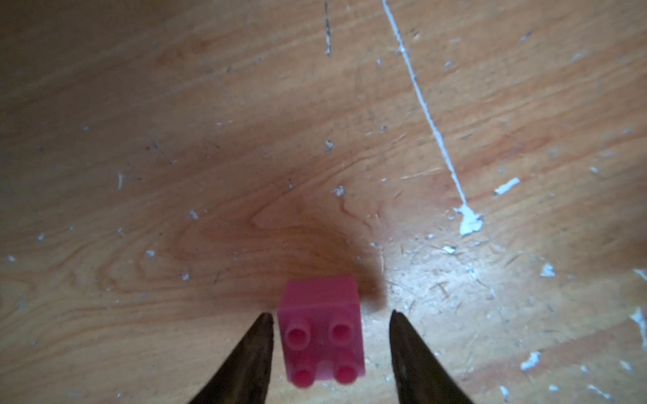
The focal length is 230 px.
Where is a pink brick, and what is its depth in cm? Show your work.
Position in the image: (320, 322)
Endpoints: (281, 335), (361, 328)
Apparent span = sqrt((361 - 281)^2 + (335 - 328)^2) = 80 px
Physical span: about 3.0 cm
Depth = focal length * physical span / apparent span = 230 * 3.0 / 80 = 8.6 cm
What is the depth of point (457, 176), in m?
0.10
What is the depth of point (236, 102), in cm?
9.2
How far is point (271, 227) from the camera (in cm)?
10.1
